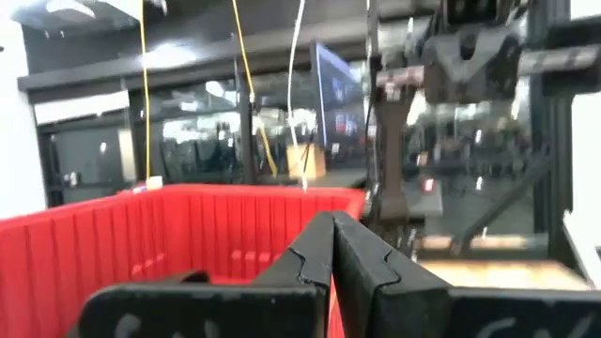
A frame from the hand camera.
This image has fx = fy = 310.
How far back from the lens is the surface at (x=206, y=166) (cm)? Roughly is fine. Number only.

417

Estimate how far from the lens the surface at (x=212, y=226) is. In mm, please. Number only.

670

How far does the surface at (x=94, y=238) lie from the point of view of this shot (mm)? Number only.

490

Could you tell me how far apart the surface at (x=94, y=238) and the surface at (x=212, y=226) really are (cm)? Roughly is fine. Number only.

23

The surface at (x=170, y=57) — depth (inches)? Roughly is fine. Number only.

149

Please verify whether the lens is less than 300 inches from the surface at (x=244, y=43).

Yes

